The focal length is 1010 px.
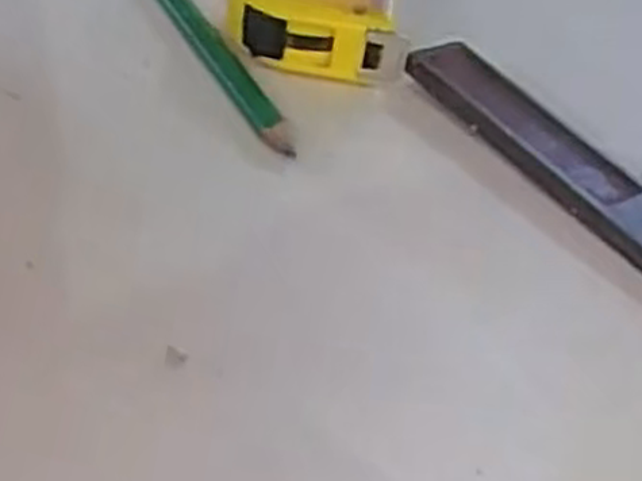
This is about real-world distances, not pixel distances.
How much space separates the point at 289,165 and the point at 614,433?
134 mm

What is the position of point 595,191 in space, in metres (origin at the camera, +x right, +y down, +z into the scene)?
(0.089, -0.016, 0.336)

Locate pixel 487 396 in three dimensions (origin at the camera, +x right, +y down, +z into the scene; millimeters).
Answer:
(44, 41, 270)

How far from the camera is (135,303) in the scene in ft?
0.922

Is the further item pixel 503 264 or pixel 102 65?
pixel 102 65

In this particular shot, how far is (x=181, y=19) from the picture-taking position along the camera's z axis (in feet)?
1.309

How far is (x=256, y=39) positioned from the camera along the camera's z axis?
0.375 meters

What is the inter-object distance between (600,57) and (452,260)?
0.904ft

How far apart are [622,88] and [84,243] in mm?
356

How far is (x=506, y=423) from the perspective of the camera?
0.870 feet

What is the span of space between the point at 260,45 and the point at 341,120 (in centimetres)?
4.4

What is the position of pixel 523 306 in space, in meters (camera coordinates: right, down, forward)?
(0.059, 0.019, 0.301)

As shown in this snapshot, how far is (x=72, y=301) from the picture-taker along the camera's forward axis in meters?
0.282

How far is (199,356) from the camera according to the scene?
0.267m

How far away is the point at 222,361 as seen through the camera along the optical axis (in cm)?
26.6

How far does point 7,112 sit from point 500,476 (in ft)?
0.689

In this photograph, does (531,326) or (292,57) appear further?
(292,57)

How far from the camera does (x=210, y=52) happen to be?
384 mm

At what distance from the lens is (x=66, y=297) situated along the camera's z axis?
0.929 feet

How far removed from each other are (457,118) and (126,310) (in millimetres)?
152
